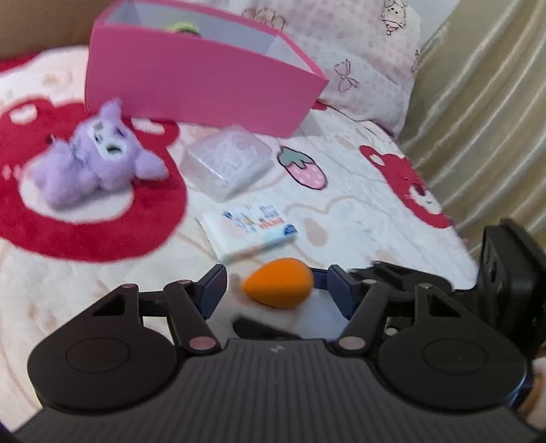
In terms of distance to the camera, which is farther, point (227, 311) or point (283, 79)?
point (283, 79)

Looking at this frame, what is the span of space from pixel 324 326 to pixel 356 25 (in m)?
0.515

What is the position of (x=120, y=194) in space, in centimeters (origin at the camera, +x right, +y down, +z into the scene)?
(-11.7, -1.3, 16.8)

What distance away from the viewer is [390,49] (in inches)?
16.99

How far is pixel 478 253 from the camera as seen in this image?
0.548m

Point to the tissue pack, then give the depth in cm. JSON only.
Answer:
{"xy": [248, 228], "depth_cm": 18.8}

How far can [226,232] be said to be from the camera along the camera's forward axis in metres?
0.177

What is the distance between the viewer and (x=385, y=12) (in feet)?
1.263

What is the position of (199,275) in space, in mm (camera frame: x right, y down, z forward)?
(-50, 42, 161)

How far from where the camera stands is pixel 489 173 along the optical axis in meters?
0.528

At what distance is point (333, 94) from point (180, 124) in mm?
328

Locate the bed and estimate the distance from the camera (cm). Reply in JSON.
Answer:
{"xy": [358, 204], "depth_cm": 30.5}

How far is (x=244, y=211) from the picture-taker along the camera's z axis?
0.652ft

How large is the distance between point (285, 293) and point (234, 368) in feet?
0.369

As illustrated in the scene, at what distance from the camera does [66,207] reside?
137 mm

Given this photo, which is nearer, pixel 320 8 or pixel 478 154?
pixel 320 8

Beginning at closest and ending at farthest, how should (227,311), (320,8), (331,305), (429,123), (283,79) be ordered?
(227,311) < (331,305) < (283,79) < (320,8) < (429,123)

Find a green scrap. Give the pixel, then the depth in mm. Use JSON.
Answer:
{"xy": [180, 27], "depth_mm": 268}

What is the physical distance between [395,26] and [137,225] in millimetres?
606

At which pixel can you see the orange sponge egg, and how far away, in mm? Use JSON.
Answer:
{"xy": [278, 283], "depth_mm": 158}

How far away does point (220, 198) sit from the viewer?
0.213 m
